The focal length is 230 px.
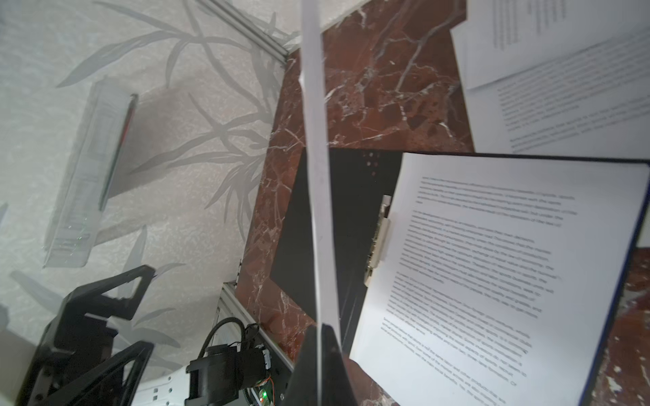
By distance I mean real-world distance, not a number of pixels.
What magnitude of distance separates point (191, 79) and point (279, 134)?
270 mm

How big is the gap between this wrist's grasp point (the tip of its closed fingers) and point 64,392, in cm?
22.3

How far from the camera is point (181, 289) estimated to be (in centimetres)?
67.3

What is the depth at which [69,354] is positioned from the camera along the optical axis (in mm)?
218

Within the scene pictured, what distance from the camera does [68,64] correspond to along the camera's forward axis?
481mm

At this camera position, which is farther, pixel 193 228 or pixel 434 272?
pixel 193 228

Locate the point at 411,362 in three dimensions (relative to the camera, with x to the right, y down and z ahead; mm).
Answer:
(118, 185, 285)

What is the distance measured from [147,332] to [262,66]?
2.658 ft

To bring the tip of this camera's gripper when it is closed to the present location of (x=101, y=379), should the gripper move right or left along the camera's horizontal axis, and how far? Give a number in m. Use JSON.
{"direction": "left", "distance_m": 0.172}

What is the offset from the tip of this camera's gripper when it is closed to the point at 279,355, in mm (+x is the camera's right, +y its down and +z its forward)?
(-74, 237, 370)

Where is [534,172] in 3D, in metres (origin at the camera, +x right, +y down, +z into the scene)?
(0.222, -0.030, 0.233)

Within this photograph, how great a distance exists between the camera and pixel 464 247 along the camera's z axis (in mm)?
266

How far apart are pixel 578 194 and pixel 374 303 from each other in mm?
247

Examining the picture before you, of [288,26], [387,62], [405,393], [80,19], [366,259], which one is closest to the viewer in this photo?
[405,393]

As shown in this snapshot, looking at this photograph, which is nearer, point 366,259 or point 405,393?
point 405,393

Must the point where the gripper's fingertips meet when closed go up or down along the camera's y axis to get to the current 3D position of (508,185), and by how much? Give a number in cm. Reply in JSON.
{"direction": "up", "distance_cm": 6.9}

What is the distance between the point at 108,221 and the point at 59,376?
45.0cm

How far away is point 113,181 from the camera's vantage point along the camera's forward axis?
0.553 metres

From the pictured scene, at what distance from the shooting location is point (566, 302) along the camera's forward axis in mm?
201

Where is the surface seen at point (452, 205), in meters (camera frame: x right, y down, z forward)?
(0.169, 0.001, 0.284)

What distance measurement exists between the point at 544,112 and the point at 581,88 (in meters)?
0.029

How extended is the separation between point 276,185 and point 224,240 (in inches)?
10.59

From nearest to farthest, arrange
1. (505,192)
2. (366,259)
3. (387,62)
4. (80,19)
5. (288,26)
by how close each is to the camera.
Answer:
(505,192), (366,259), (387,62), (80,19), (288,26)

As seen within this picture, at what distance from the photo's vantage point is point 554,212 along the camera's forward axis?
0.712ft

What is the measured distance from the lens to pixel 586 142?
0.695ft

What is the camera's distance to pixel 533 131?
0.790 feet

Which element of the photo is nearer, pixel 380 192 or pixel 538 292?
pixel 538 292
